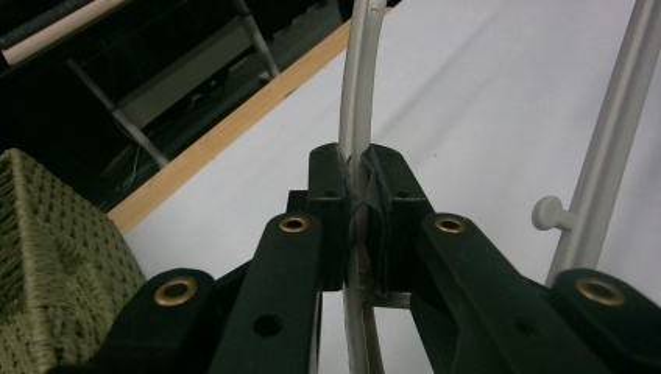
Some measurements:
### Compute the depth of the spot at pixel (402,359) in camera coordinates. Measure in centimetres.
approx. 20.3 centimetres

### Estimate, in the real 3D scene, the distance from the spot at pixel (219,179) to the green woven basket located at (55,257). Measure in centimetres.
approx. 18.9 centimetres

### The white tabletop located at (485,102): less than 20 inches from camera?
yes

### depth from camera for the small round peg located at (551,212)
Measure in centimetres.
approx. 9.2 centimetres

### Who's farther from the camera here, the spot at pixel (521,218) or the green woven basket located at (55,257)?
the spot at pixel (521,218)

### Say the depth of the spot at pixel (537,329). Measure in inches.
approx. 2.0 inches

